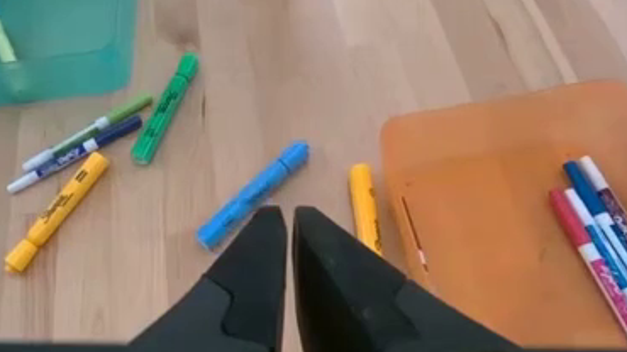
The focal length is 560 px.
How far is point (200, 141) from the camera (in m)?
0.51
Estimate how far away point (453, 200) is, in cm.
44.0
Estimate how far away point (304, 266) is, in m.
0.09
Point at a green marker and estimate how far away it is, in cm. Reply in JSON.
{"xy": [173, 93], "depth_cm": 52.4}
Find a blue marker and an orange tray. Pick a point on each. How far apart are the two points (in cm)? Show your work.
Blue marker: at (290, 161), depth ≈ 46.9 cm
Orange tray: at (473, 156), depth ≈ 44.9 cm
Gap in the image plane ≈ 14.7 cm
Depth gap = 46.9 − 44.9 = 2.0 cm
Total distance = √(gap in the image plane² + depth gap²) = √(14.7² + 2.0²) = 14.8 cm
